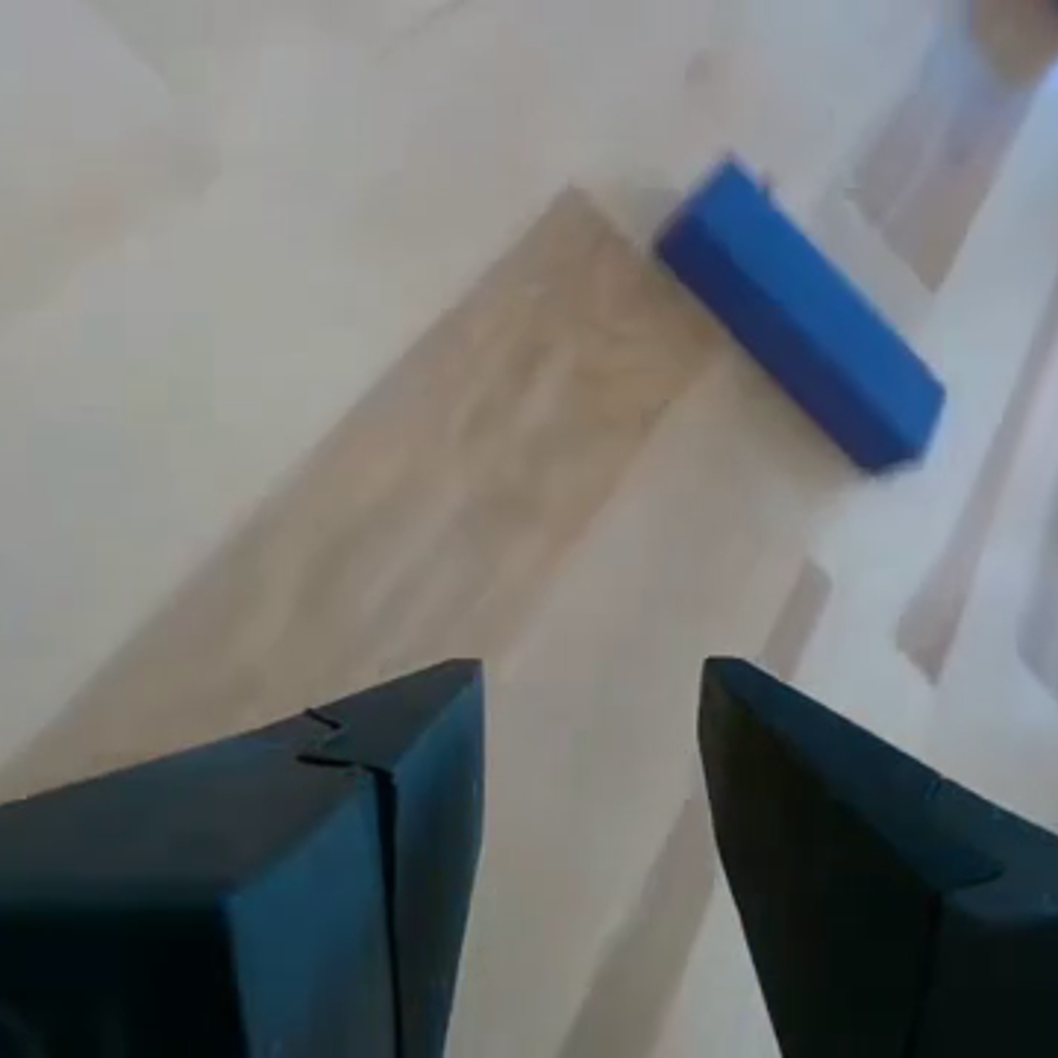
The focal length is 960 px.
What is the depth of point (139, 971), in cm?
3.5
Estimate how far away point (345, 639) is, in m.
0.146
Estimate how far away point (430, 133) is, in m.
0.182
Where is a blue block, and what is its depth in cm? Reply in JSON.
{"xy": [800, 318], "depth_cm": 20.1}
